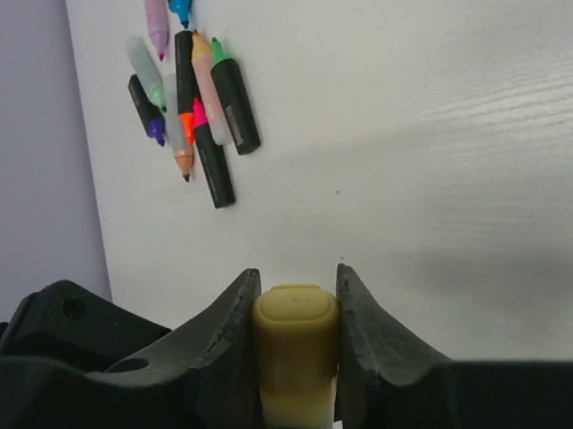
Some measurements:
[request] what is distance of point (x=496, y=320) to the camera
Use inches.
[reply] 8.8 in.
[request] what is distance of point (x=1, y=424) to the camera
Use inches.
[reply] 1.3 in.
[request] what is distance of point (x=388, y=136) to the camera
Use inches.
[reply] 10.3 in.
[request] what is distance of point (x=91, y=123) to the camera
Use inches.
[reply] 26.0 in.
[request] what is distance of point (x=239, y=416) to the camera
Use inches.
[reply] 3.7 in.
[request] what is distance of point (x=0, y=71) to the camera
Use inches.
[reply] 25.3 in.
